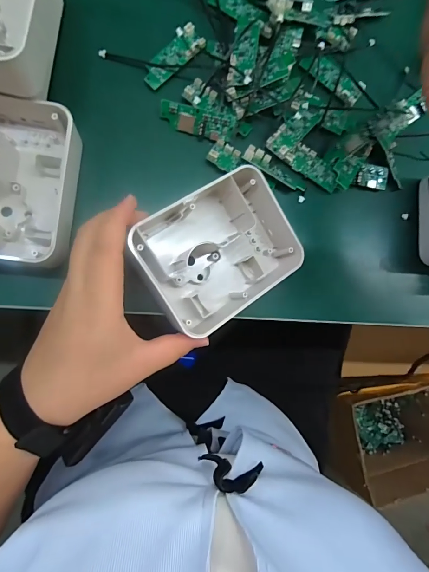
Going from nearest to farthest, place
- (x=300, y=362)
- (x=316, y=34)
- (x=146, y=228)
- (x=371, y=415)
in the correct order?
(x=146, y=228) < (x=316, y=34) < (x=300, y=362) < (x=371, y=415)

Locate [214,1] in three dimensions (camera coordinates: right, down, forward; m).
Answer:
(0.000, -0.280, 0.315)

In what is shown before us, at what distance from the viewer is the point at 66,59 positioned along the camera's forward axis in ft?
0.952

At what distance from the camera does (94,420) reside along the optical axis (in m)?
0.253

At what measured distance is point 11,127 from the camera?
0.275m

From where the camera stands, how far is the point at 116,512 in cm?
20.0

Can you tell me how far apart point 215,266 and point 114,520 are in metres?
0.196

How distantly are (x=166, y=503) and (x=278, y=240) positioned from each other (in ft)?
0.743

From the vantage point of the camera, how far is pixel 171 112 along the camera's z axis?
300 mm

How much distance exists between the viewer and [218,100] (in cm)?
30.7

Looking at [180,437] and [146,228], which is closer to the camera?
[146,228]

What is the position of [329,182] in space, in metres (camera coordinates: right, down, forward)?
(0.116, -0.104, 0.321)

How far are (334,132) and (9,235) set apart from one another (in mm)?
319

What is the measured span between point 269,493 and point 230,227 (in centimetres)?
21.9

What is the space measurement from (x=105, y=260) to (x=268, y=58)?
249 mm

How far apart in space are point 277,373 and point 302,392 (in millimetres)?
49

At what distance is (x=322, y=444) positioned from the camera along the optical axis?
1.685 feet

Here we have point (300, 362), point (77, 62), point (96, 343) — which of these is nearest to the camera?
point (96, 343)

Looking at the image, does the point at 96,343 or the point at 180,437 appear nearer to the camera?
the point at 96,343

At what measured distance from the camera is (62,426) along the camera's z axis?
22.3 cm

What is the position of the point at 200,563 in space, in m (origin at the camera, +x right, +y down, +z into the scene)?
(-0.008, 0.159, 0.183)

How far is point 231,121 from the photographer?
30.1 centimetres

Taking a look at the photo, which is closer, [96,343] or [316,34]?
[96,343]
